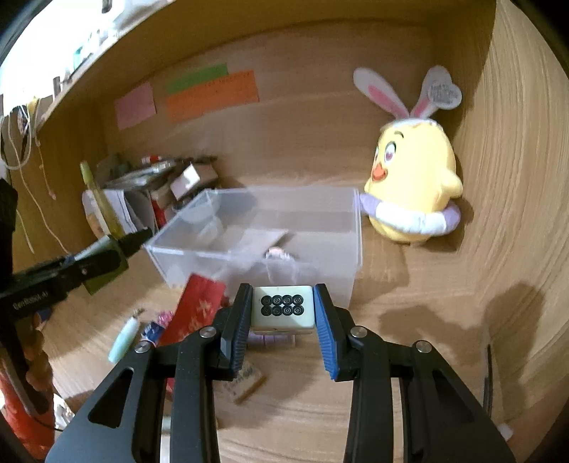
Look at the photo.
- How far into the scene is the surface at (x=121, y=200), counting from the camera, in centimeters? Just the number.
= 32.8
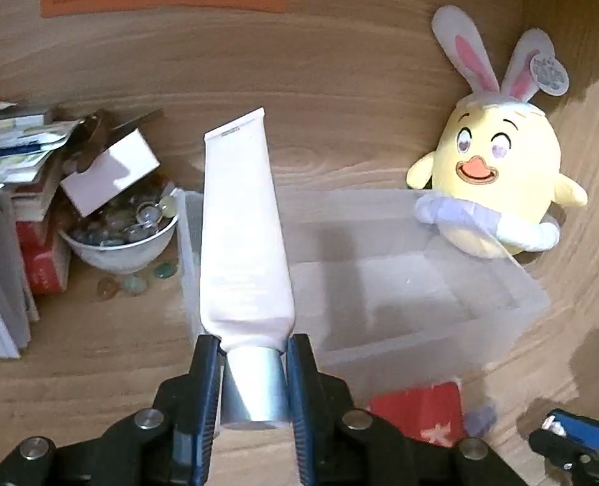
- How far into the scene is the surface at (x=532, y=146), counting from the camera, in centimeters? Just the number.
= 32.7
